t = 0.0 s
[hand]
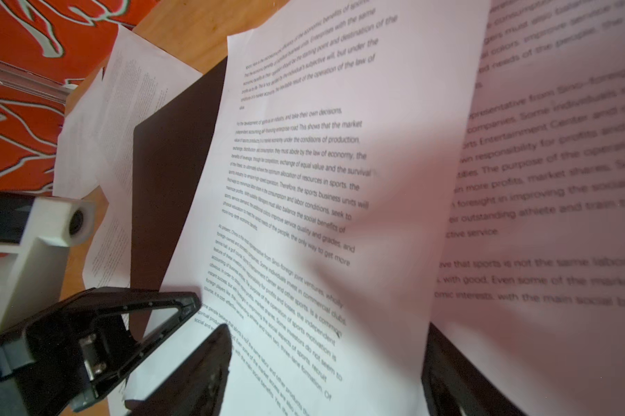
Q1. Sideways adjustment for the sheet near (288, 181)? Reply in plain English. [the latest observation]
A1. Lining my fingers up with the sheet near (288, 181) takes a sideways move of 0.022 meters left.

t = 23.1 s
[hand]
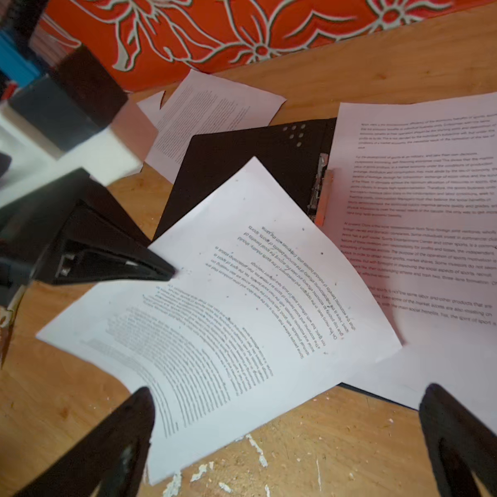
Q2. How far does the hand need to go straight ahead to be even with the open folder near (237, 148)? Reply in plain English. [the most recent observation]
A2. The along-axis distance from the fingertips to the open folder near (237, 148) works out to 0.397 meters.

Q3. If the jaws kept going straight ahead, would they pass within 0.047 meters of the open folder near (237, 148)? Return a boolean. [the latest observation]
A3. False

